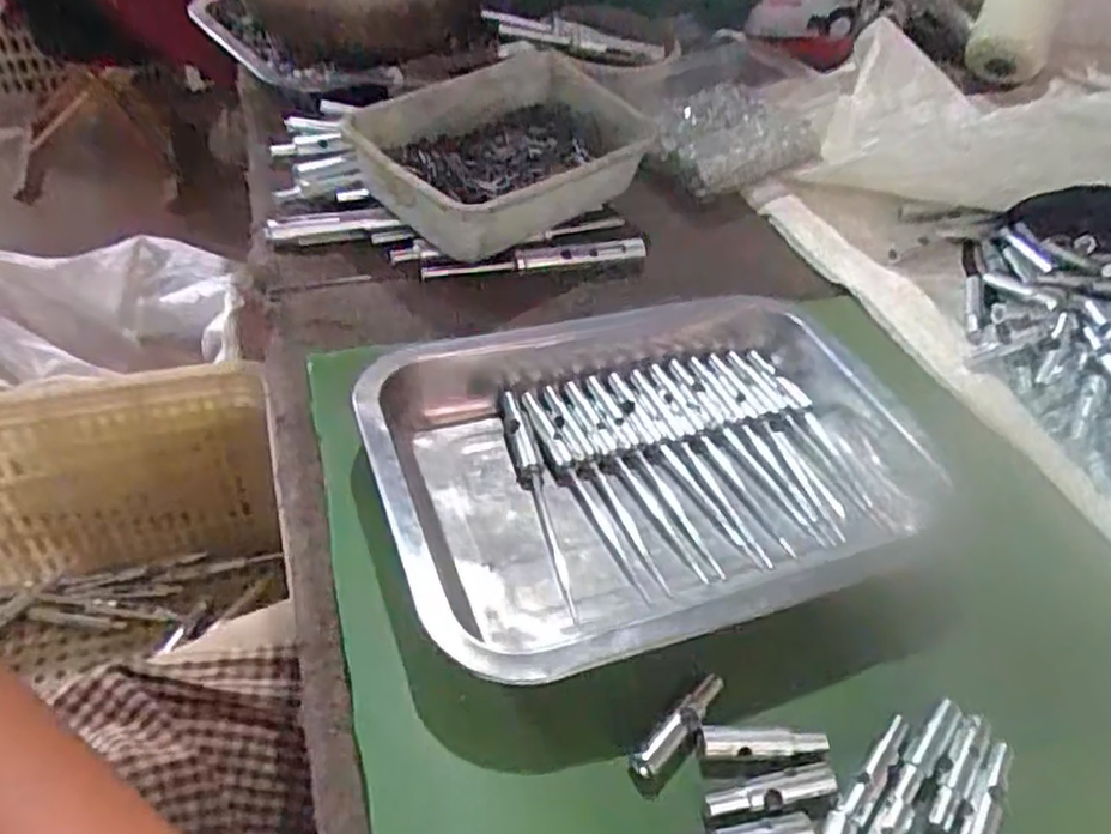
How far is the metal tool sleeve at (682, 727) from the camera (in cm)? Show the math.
Edges: (721, 677), (635, 775)
Physical span ≈ 5.0 cm
Apparent span = √((721 - 635)² + (775 - 677)²) = 130 px
Focal length ≈ 850 px
Depth = focal length × physical span / apparent span = 850 × 5.0 / 130 = 32.7 cm
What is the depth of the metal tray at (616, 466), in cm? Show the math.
Edges: (401, 568), (910, 414)
Physical span ≈ 25.5 cm
Apparent span = √((910 - 401)² + (568 - 414)²) = 532 px
Depth = focal length × physical span / apparent span = 850 × 25.5 / 532 = 40.7 cm
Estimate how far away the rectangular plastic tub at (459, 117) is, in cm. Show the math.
Edges: (376, 201), (621, 97)
Physical span ≈ 17.5 cm
Apparent span = √((621 - 376)² + (201 - 97)²) = 266 px
Depth = focal length × physical span / apparent span = 850 × 17.5 / 266 = 55.9 cm
